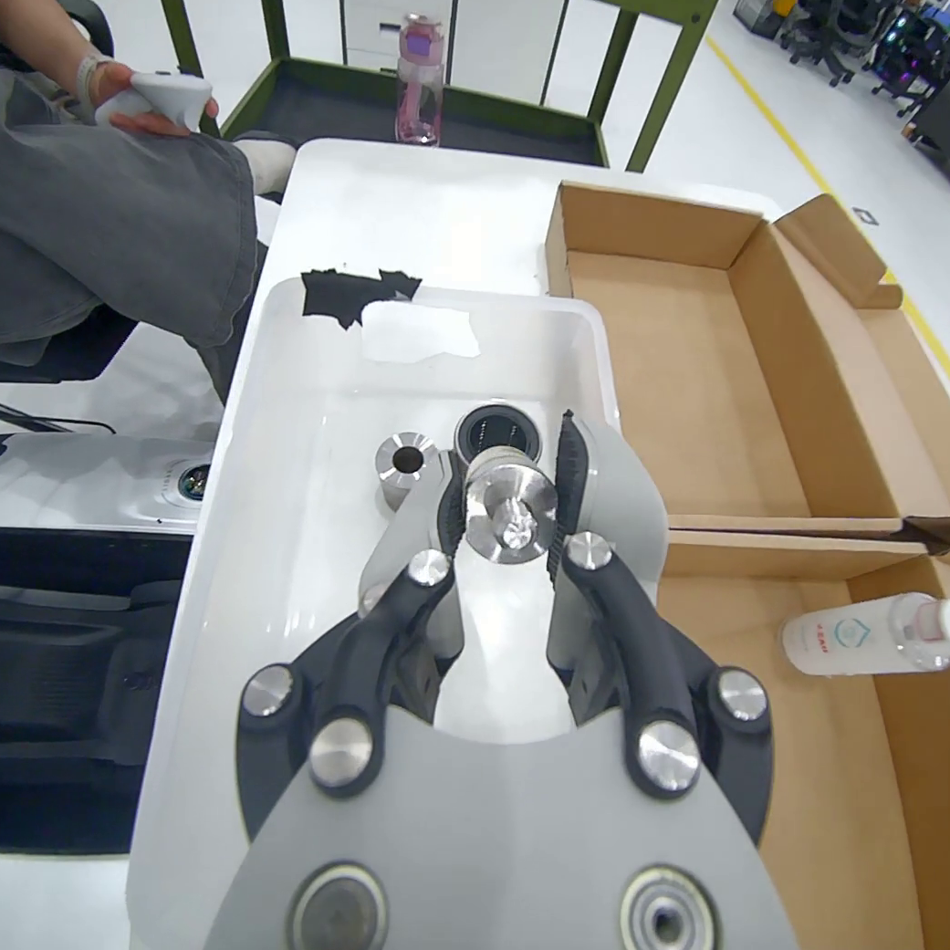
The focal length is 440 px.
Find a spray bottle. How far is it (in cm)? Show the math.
Position in the image: (876, 633)
Edges: (904, 593), (908, 673)
Size in pixels = sqrt((908 - 904)^2 + (673 - 593)^2) = 80 px
True size: about 4.1 cm
Depth = focal length * true size / size in pixels = 440 * 4.1 / 80 = 22.5 cm
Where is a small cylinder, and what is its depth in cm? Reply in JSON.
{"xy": [403, 464], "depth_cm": 26.9}
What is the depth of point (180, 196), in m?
0.383
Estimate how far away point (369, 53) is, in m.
1.518
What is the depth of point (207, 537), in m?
0.177
